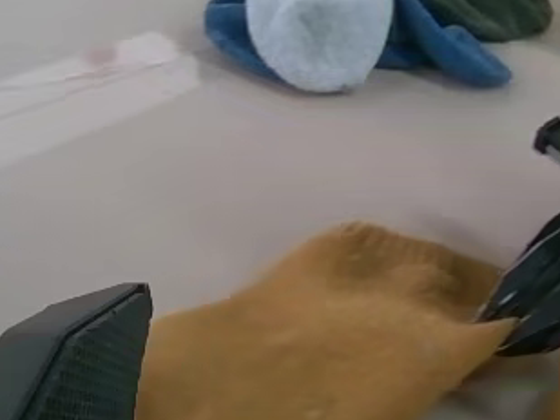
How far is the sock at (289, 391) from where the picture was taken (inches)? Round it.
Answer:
7 inches
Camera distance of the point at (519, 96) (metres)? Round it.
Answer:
0.41 metres
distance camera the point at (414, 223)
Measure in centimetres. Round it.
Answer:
28 centimetres
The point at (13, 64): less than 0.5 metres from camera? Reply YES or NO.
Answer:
YES
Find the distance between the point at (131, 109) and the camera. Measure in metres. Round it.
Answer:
0.32 metres
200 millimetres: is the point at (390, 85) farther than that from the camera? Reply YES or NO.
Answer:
YES
